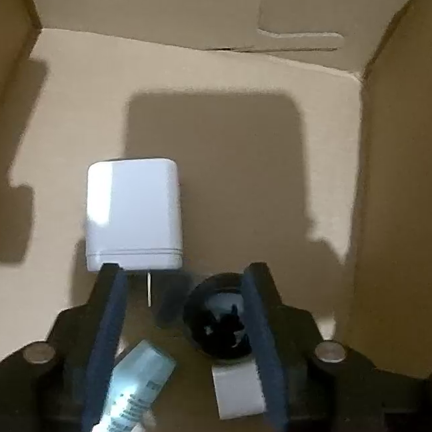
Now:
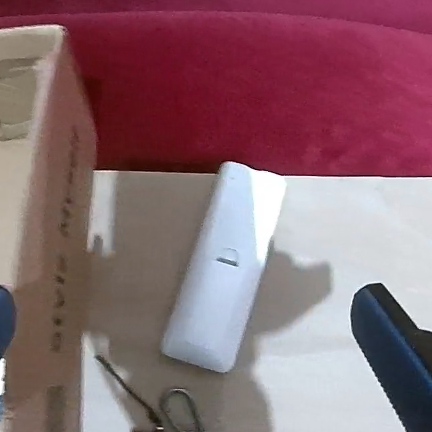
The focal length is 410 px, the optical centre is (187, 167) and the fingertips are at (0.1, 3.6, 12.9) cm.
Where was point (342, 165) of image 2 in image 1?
out of view
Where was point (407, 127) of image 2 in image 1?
out of view
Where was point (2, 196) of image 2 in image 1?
[243, 127]
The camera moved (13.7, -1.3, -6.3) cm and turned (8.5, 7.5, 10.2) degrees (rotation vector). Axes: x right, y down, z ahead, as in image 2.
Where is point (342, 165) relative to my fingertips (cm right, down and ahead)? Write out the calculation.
In image 1: out of view, so can't triangulate
Depth ≈ 29.4 cm
Right of the camera ≈ 11.7 cm
Down from the camera ≈ -0.2 cm
Offset = (right, down, depth) − fingertips = (11.7, -0.2, 29.4) − (0.1, 3.6, 12.9) = (11.6, -3.8, 16.5) cm
If I closed now, would that point be between the fingertips? no
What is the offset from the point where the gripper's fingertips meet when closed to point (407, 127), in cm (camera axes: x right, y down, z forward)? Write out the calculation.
In image 1: out of view, so can't triangulate
Depth ≈ 30.9 cm
Right of the camera ≈ 18.5 cm
Down from the camera ≈ -3.4 cm
Offset = (right, down, depth) − fingertips = (18.5, -3.4, 30.9) − (0.1, 3.6, 12.9) = (18.4, -7.0, 18.0) cm
If I closed now, would that point be between the fingertips? no
